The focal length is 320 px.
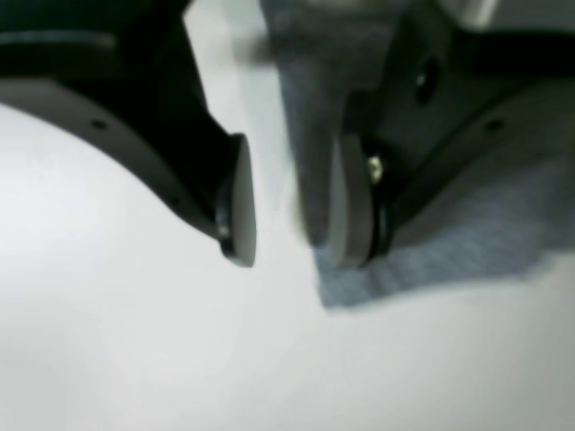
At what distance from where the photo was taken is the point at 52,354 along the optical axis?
0.140m

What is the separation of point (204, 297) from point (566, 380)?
0.654ft

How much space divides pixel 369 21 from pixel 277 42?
0.131ft

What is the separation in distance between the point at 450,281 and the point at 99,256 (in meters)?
0.161

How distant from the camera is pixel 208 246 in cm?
14.2

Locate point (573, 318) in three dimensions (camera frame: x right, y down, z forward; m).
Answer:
(0.152, 0.055, 0.168)

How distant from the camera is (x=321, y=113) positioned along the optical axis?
141mm

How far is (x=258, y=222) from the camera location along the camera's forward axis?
0.143 metres

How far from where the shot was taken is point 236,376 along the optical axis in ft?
0.492

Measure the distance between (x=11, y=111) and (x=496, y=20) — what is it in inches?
6.37

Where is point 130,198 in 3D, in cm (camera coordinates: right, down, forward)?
(-6.6, -0.7, 13.6)

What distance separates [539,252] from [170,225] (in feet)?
0.587

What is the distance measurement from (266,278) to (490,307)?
115 mm

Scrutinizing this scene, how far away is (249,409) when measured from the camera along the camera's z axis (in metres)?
0.153

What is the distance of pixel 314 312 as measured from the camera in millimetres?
151

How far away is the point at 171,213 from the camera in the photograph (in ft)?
0.455

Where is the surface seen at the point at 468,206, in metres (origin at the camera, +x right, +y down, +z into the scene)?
(0.087, -0.004, 0.153)

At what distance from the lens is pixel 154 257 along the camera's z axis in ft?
0.459
